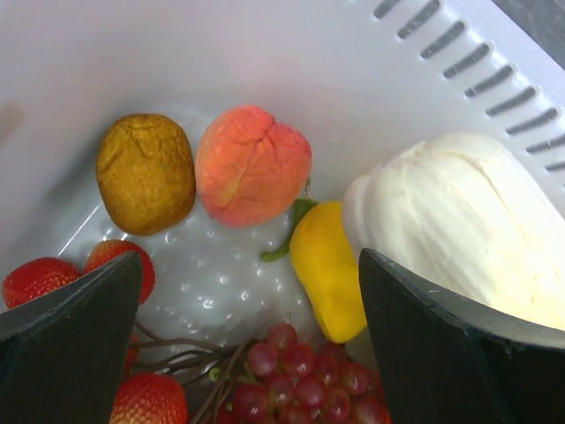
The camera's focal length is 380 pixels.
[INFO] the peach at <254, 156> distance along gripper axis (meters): 0.065
